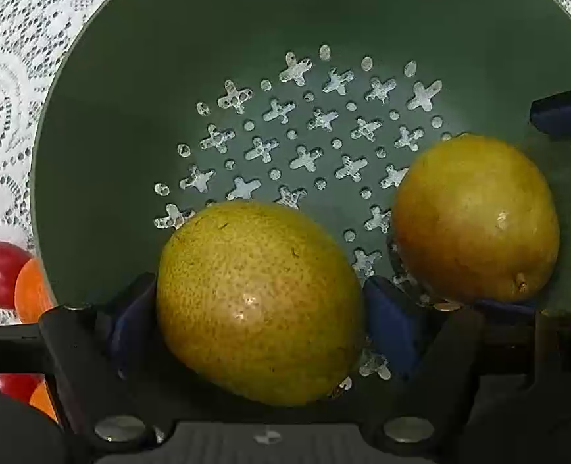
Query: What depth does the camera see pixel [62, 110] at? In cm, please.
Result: I'd say 14.5 cm.
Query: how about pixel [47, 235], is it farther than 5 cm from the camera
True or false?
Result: True.
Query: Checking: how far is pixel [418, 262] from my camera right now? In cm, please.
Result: About 17.1 cm from the camera.
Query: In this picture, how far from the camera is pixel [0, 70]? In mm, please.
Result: Roughly 236 mm from the viewpoint.
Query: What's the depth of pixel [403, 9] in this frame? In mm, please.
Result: Roughly 190 mm.
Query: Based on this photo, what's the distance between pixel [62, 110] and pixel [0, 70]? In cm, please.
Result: ~13.9 cm
